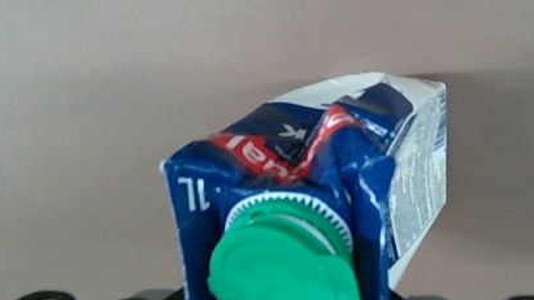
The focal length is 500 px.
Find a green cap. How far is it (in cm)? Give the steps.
Pixel: (283, 283)
Edge pixels: (211, 291), (350, 261)
Size in pixels = sqrt((350 - 211)^2 + (291 - 261)^2) = 142 px
True size ≈ 3.3 cm
Distance = focal length * true size / size in pixels = 500 * 3.3 / 142 = 11.6 cm
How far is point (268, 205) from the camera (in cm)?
11.1
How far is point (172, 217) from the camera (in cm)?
33.6
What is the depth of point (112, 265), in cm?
35.4
